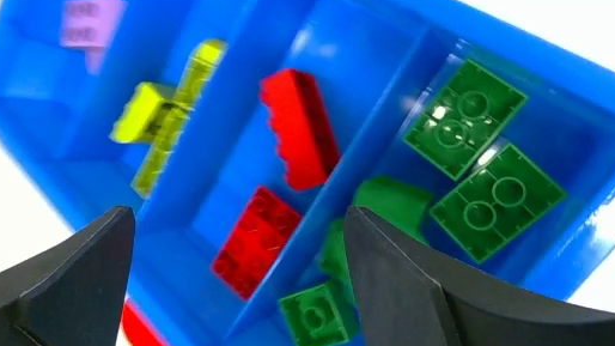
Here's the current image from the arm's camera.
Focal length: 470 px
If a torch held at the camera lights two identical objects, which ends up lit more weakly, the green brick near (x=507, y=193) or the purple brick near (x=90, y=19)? The purple brick
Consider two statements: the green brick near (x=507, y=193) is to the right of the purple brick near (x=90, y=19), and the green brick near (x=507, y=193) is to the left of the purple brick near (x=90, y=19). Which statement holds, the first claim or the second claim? The first claim
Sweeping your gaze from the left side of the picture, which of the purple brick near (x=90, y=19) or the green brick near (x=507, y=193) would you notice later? The green brick
